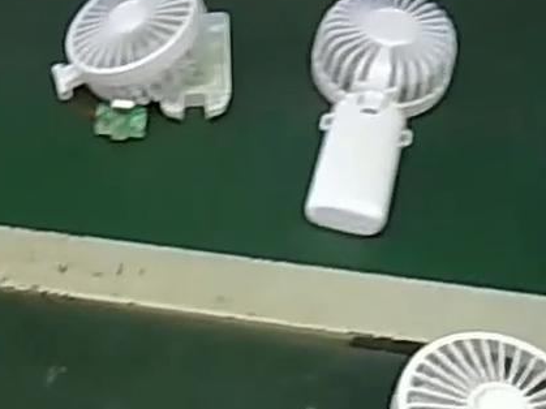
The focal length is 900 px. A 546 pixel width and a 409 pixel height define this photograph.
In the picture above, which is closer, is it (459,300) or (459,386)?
(459,386)

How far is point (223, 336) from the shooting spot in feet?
1.538

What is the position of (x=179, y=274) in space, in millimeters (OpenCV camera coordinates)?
(-51, 38, 487)

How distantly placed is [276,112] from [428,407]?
0.739ft

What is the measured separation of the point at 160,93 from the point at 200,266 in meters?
0.126

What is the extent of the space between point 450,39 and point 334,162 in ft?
0.402

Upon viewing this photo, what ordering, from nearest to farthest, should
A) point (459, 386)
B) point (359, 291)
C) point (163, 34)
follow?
point (459, 386) < point (359, 291) < point (163, 34)

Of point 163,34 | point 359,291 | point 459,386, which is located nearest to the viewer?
point 459,386

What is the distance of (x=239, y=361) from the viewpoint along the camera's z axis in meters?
0.460

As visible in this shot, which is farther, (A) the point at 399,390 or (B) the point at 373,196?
(B) the point at 373,196

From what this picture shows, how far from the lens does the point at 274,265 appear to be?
1.612 ft

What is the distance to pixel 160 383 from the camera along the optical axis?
448mm

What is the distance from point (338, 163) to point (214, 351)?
5.52 inches

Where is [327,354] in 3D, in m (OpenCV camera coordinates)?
(0.027, 0.077, 0.463)

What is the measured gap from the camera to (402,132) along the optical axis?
0.557 metres

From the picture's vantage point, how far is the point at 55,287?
0.476m

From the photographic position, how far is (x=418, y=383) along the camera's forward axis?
42.5 cm

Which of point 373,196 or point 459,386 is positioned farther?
point 373,196

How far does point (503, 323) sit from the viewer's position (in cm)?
48.9

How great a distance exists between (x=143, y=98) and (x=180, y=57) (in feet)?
0.115

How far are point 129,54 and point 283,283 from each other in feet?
0.567

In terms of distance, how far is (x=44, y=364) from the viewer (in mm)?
448

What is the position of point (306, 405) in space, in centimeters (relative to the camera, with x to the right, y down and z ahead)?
(1.6, 9.9, 44.6)
